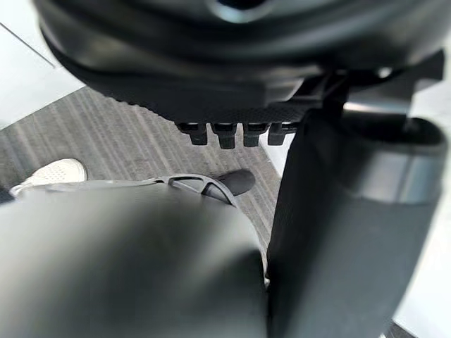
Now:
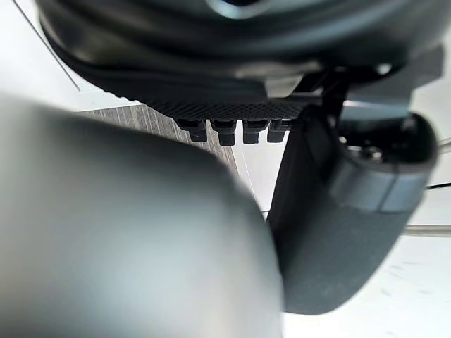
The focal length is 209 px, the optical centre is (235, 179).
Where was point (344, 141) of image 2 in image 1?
moved
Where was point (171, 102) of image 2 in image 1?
on the gripper
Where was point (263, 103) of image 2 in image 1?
on the gripper
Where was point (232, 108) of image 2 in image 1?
on the gripper
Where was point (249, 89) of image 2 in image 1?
on the gripper
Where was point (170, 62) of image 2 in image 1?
on the gripper
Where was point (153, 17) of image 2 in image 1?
on the gripper
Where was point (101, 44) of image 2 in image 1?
on the gripper
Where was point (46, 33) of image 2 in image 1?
on the gripper
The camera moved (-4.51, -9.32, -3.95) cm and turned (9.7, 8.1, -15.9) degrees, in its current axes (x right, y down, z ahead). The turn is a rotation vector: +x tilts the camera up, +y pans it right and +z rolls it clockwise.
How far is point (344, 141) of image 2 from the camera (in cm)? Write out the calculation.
Same point in image 1: it moved, so can't triangulate
Depth ≈ 4.8 cm
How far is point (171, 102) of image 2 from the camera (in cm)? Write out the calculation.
Same point in image 1: it moves with the camera, so can't triangulate
Depth ≈ 6.8 cm
